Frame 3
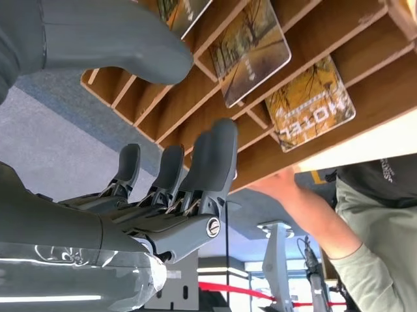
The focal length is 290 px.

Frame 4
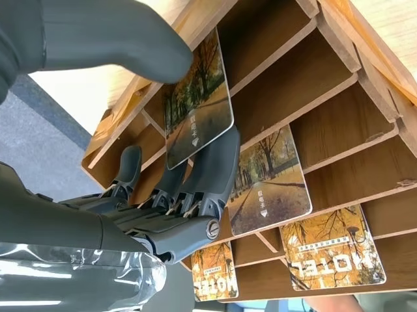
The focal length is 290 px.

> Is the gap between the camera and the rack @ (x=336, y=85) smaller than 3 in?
No
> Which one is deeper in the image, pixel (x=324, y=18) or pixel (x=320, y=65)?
Pixel (x=320, y=65)
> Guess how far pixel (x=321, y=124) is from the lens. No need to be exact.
6 in
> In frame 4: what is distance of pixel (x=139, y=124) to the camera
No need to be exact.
9 in
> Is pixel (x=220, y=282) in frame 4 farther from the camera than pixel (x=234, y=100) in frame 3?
Yes
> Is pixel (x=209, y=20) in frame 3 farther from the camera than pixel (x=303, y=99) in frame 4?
Yes
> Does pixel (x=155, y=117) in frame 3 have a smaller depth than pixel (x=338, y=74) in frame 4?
No
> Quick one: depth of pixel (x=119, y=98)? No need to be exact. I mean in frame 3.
9 in
